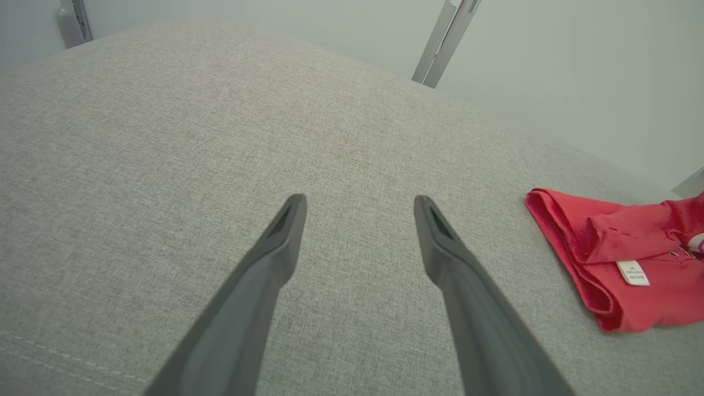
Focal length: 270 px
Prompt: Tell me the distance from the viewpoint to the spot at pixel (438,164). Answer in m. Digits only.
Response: 0.27

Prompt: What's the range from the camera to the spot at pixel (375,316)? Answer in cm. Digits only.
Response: 16

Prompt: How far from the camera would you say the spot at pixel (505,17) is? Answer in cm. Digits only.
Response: 64

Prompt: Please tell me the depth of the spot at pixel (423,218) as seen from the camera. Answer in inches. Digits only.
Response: 4

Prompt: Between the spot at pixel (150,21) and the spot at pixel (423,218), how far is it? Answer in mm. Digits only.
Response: 1014

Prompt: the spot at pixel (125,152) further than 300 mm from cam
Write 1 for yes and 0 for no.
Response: 0

